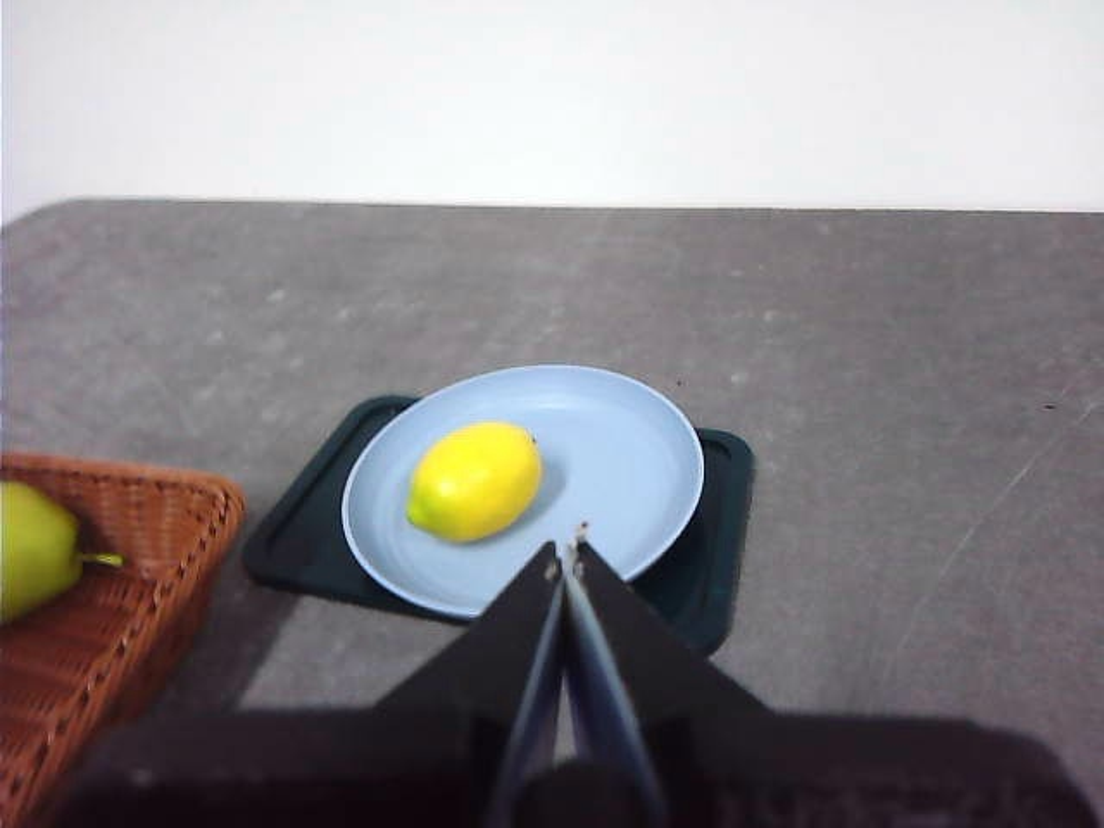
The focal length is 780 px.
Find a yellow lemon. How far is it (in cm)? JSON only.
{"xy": [475, 482], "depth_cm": 39.2}
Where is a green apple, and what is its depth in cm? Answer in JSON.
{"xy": [35, 549], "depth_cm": 38.6}
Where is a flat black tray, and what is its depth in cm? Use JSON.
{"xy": [716, 520], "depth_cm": 42.4}
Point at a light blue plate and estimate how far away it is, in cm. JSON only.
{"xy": [630, 440], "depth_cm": 46.4}
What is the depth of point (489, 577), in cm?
40.1
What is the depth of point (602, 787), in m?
0.076
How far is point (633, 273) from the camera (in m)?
0.669
